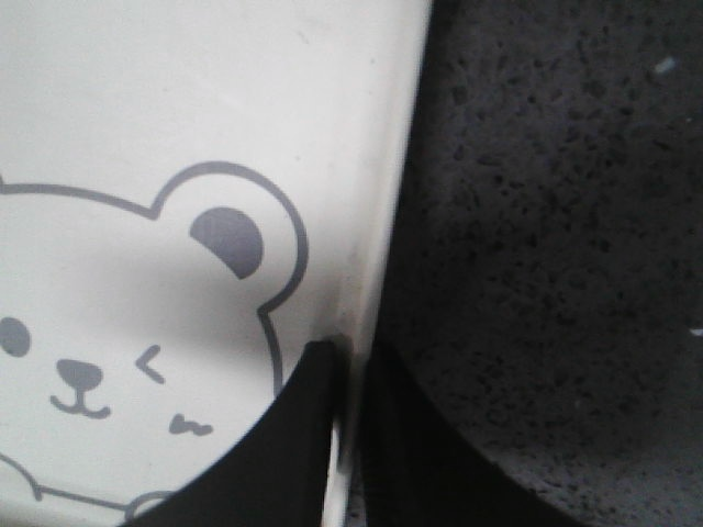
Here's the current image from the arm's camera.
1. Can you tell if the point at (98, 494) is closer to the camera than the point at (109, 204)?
No.
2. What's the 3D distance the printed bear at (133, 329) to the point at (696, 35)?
12.2 cm.
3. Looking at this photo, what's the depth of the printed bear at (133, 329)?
12.2 cm.
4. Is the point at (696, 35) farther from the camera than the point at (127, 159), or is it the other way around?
The point at (127, 159).
